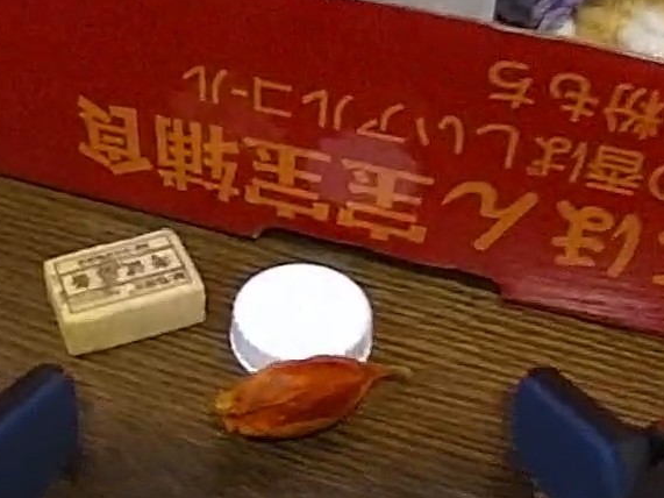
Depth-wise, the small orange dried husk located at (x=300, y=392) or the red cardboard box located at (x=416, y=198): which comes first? the small orange dried husk
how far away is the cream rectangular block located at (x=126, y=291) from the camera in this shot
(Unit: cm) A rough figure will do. 18 centimetres
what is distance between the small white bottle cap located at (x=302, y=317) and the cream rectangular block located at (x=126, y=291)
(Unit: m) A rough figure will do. 0.04 metres
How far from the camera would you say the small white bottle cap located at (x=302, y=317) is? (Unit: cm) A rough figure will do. 18 centimetres
